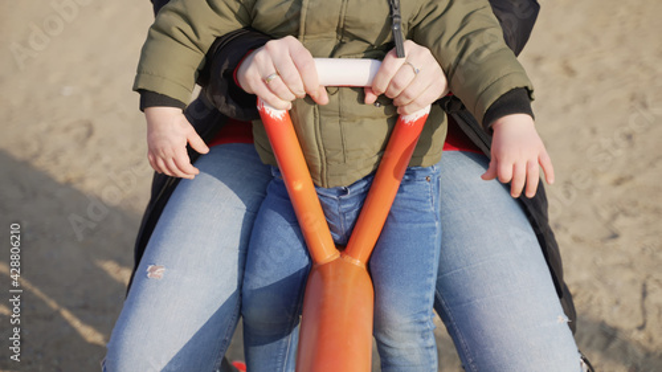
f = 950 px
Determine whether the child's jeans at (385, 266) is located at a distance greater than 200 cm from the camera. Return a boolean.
false
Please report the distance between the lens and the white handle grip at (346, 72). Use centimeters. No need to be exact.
roughly 108 cm
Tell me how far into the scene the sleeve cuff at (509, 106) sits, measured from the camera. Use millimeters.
roughly 1074 mm
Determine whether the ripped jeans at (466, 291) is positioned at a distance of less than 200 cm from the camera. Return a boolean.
true
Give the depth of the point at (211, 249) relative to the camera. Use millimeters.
roughly 1230 mm
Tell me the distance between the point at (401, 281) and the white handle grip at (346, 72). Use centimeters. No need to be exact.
roughly 26 cm
